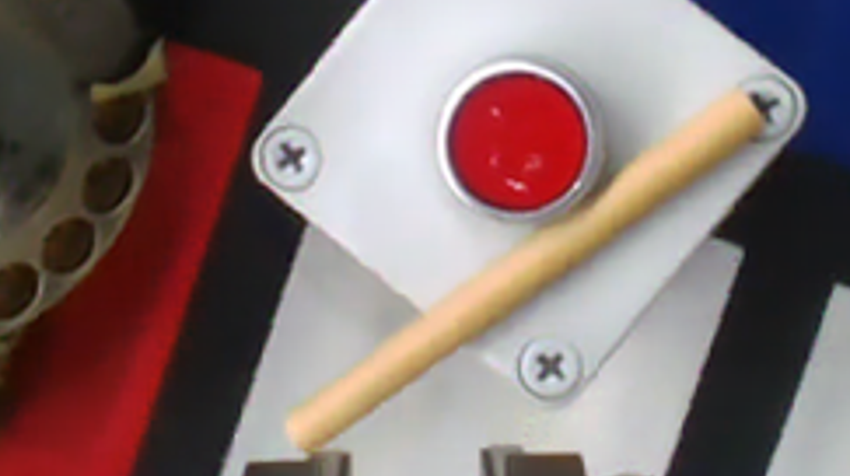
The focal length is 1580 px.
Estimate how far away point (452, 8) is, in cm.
28.1
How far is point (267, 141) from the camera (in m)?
0.289
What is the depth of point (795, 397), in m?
0.358
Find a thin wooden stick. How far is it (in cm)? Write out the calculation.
Position in the image: (715, 138)
Opposite edges: (291, 437), (754, 106)
Size in the image = √((754 - 291)² + (437 - 106)²) = 569 px
Actual size ≈ 10.0 cm
Depth = focal length × actual size / size in the image = 1580 × 10.0 / 569 = 27.8 cm
